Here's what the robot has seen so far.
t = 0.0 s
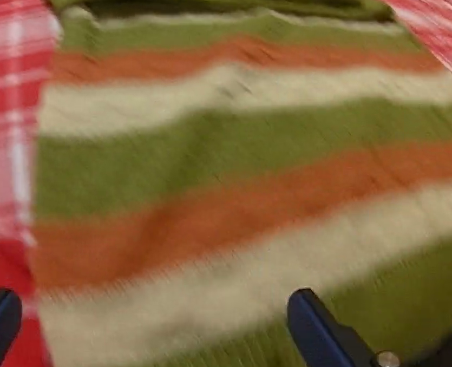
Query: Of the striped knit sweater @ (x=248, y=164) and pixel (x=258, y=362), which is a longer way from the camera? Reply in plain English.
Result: Of the two, the striped knit sweater @ (x=248, y=164) and pixel (x=258, y=362), the farther is the striped knit sweater @ (x=248, y=164).
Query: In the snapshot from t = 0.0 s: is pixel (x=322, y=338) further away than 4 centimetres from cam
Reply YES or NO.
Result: YES
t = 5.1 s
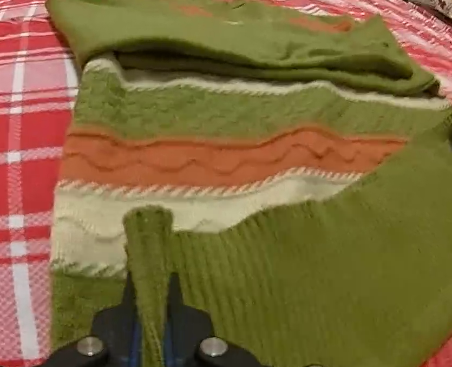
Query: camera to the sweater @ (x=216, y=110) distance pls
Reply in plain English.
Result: Seen from the camera, the sweater @ (x=216, y=110) lies at a depth of 19.7 centimetres.
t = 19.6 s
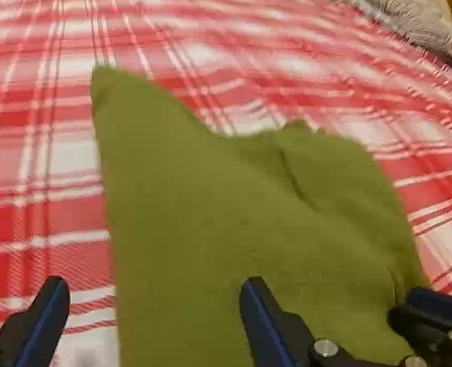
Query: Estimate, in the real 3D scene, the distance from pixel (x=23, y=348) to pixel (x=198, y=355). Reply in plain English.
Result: The straight-line distance between pixel (x=23, y=348) and pixel (x=198, y=355) is 7.2 centimetres.
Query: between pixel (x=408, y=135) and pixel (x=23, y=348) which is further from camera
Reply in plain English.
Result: As for pixel (x=408, y=135) and pixel (x=23, y=348), the farther away is pixel (x=408, y=135).
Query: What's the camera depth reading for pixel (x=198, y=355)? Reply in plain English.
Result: Pixel (x=198, y=355) appears at a camera distance of 11.8 centimetres.
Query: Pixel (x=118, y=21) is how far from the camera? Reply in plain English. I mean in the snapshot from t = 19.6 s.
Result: The distance between the lens and pixel (x=118, y=21) is 50.1 centimetres.
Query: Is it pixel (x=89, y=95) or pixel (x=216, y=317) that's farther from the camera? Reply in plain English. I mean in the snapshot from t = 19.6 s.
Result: Of pixel (x=89, y=95) and pixel (x=216, y=317), the one farther from the camera is pixel (x=89, y=95).
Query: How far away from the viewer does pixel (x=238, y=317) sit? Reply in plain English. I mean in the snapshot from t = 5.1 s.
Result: The distance between the camera and pixel (x=238, y=317) comes out to 11.5 centimetres.
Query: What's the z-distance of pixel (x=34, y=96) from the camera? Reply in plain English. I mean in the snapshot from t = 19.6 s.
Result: Pixel (x=34, y=96) sits 28.2 centimetres from the camera.
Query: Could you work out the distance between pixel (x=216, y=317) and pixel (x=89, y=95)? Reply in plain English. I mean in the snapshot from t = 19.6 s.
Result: The distance from pixel (x=216, y=317) to pixel (x=89, y=95) is 26.0 centimetres.
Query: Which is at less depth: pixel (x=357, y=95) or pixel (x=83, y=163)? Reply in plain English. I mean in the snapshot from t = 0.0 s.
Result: Of pixel (x=357, y=95) and pixel (x=83, y=163), the lower depth value goes to pixel (x=83, y=163).
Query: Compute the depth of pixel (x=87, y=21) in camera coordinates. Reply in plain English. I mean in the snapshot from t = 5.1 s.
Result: The distance between the lens and pixel (x=87, y=21) is 21.3 centimetres.
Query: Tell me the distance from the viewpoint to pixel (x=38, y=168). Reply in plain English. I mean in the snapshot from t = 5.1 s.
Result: The estimated depth of pixel (x=38, y=168) from the camera is 14.3 centimetres.
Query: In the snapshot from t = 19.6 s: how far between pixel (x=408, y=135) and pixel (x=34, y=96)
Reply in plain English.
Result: Pixel (x=408, y=135) and pixel (x=34, y=96) are 47.3 centimetres apart.
